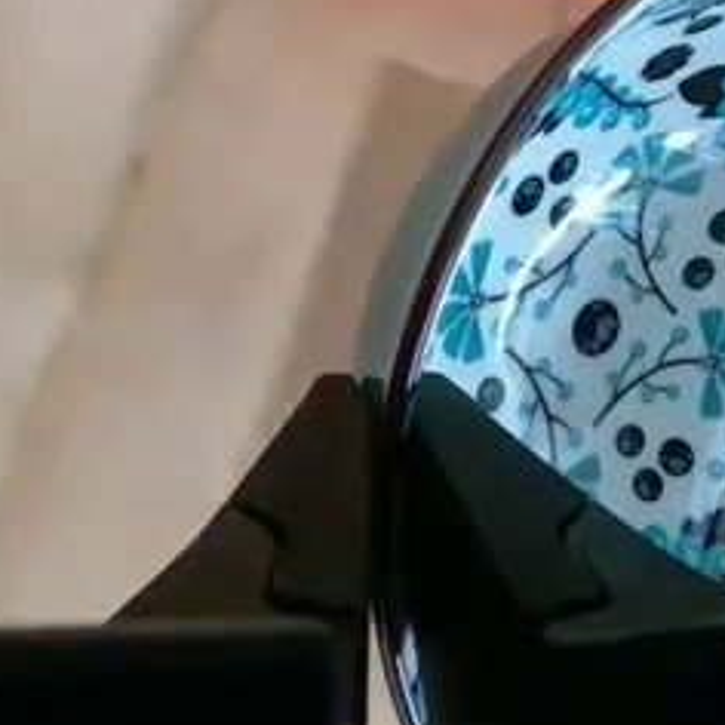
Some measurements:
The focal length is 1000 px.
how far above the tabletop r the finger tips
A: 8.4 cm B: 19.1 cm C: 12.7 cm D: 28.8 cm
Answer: C
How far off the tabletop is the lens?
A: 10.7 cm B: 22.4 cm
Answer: B
